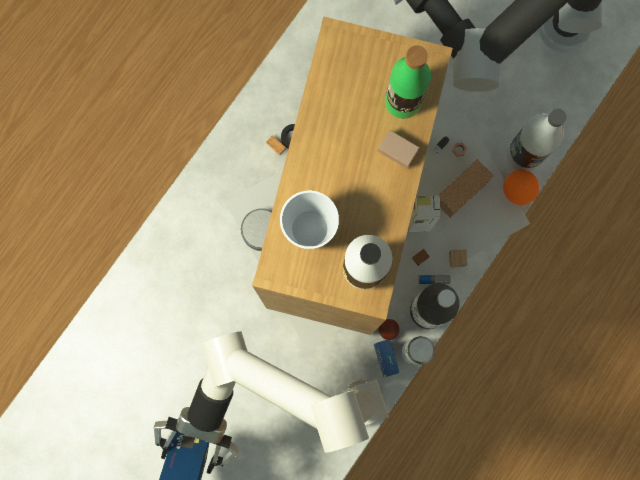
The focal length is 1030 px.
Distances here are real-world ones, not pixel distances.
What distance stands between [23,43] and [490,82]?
5.016 feet

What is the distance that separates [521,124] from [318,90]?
641 mm

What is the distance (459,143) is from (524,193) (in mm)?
175

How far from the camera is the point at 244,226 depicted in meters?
2.087

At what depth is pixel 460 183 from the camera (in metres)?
2.073

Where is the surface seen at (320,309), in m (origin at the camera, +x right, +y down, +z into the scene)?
(0.001, 0.119, 1.757)

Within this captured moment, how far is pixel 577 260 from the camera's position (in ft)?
9.032

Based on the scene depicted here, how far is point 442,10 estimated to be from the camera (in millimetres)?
1849

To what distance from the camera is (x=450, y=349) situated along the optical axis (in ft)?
8.917

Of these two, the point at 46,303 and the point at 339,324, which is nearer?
the point at 339,324

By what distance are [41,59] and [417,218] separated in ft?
4.505

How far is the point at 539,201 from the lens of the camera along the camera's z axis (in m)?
2.776

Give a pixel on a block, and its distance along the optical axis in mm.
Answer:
(398, 149), 1638 mm

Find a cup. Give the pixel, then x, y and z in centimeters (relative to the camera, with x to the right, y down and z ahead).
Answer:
(309, 219), at (-1.7, -3.3, 164.2)

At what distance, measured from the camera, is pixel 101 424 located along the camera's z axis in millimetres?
2064

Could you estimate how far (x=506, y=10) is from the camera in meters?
1.793

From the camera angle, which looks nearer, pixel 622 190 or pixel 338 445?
pixel 338 445

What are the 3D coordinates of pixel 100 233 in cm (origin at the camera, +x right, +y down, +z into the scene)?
(-59.0, -1.7, 275.9)

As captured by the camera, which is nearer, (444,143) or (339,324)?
(339,324)
